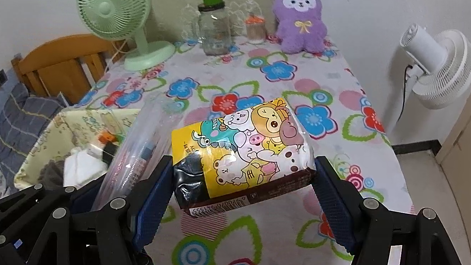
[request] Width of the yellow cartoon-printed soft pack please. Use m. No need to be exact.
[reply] 0.05 m
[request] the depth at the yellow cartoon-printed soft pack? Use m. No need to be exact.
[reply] 0.11 m
